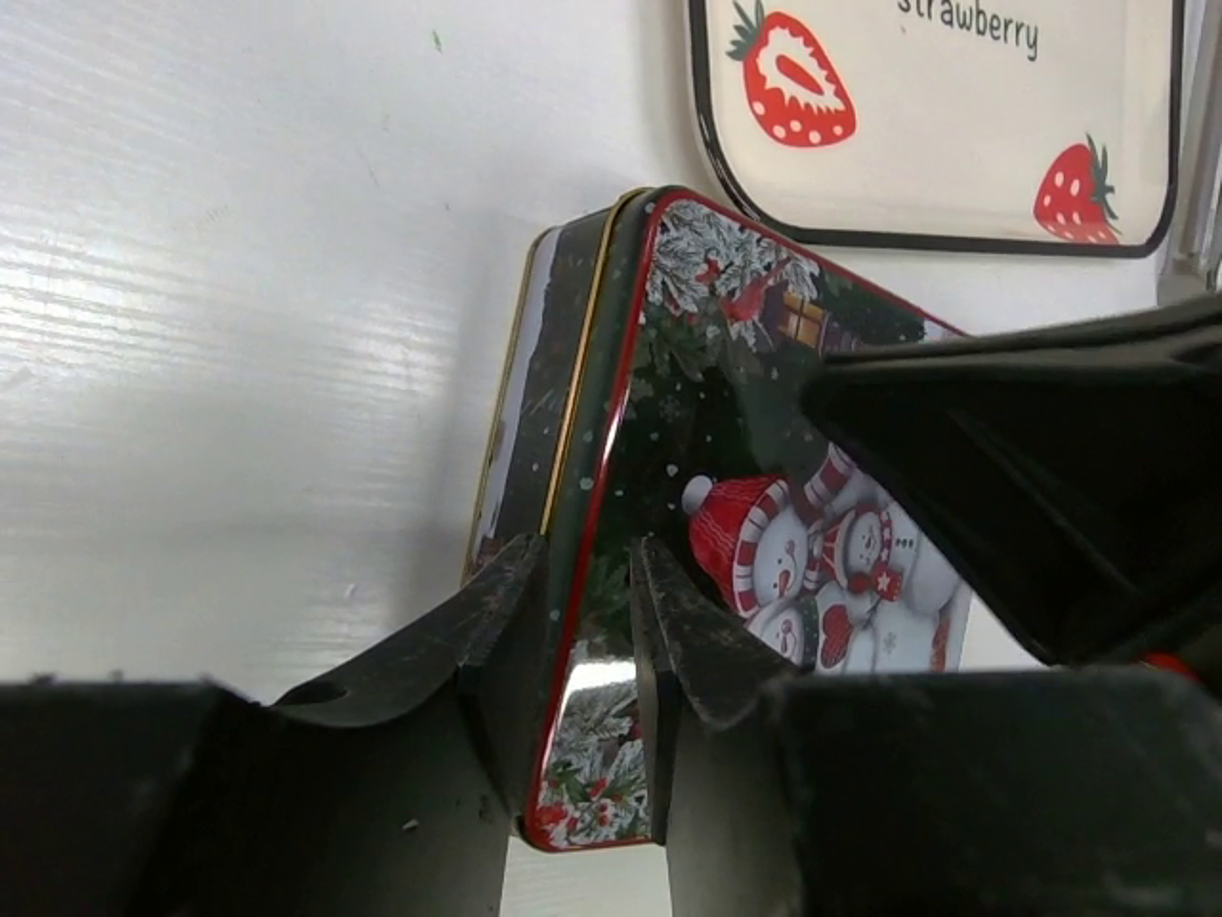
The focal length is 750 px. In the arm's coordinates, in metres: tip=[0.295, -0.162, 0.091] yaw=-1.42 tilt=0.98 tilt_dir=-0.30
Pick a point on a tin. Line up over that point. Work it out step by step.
Tin: at (673, 329)
Spot straight below the gripper: (444, 516)
Offset right in the picture ~ 0.036 m
Offset up in the picture ~ 0.049 m
Picture right, in the arm's axes = (cos(yaw), sin(yaw)) = (cos(-1.42), sin(-1.42)) = (0.150, -0.989)
Picture up, in the arm's axes = (-sin(yaw), cos(yaw)) = (0.989, 0.150)
Move = offset right * picture right + offset up * picture up = 0.036 * (0.150, -0.989) + 0.049 * (0.989, 0.150) = (0.054, -0.028) m
Goal = tip + move = (0.295, -0.162) + (0.054, -0.028) = (0.349, -0.190) m
Distance to move = sqrt(0.054**2 + (-0.028)**2) = 0.061 m
Lined up to begin with (within 0.02 m)? 0.061 >= 0.02, so no
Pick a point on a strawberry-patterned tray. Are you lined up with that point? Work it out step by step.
Strawberry-patterned tray: at (974, 125)
Spot straight below the gripper: (444, 516)
Offset right in the picture ~ 0.245 m
Offset up in the picture ~ 0.163 m
Picture right, in the arm's axes = (cos(yaw), sin(yaw)) = (cos(-1.42), sin(-1.42)) = (0.150, -0.989)
Picture up, in the arm's axes = (-sin(yaw), cos(yaw)) = (0.989, 0.150)
Move = offset right * picture right + offset up * picture up = 0.245 * (0.150, -0.989) + 0.163 * (0.989, 0.150) = (0.198, -0.218) m
Goal = tip + move = (0.295, -0.162) + (0.198, -0.218) = (0.493, -0.380) m
Distance to move = sqrt(0.198**2 + (-0.218)**2) = 0.294 m
Lined up (within 0.02 m)? 0.294 >= 0.02, so no
